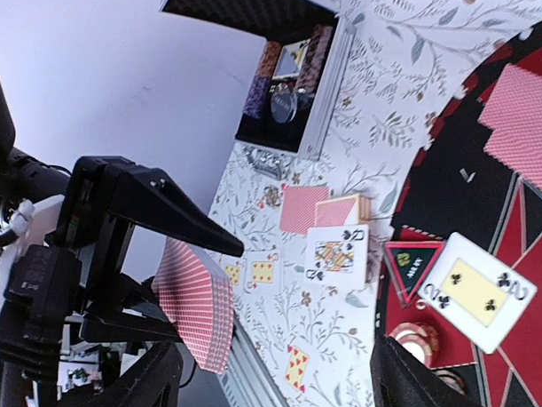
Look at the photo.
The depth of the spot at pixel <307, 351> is 13.3 inches.
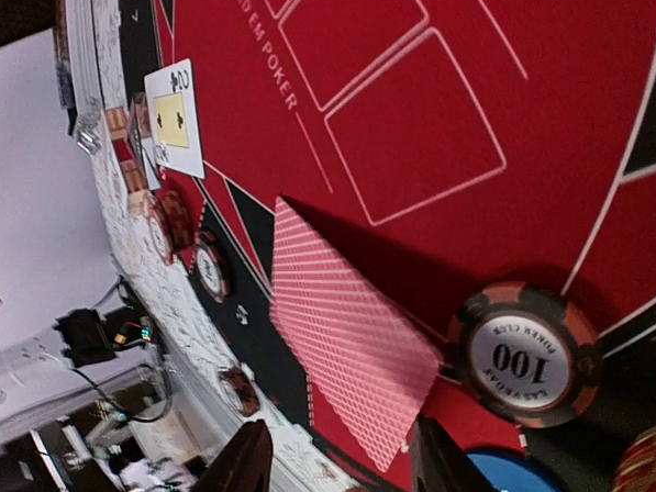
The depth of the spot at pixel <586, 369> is 2.5 inches.
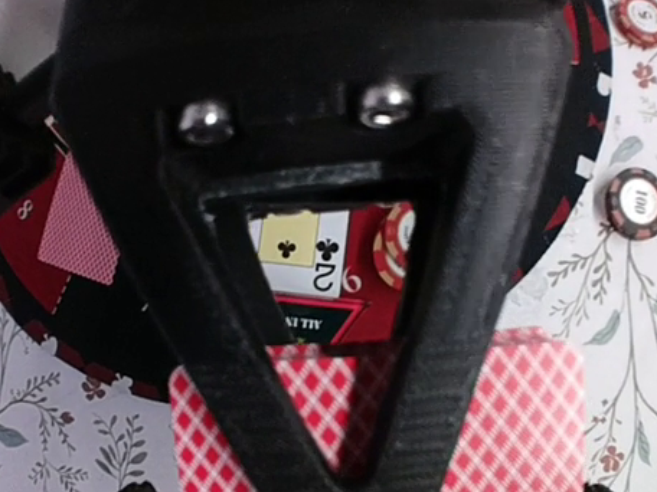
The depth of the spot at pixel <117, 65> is 2.0 inches.
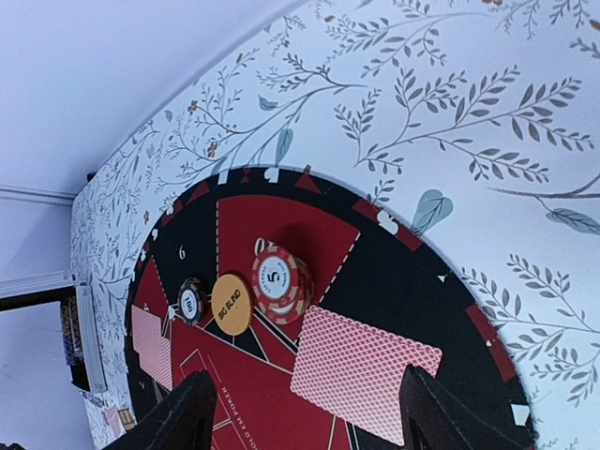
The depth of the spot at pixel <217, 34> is 11.1 inches.
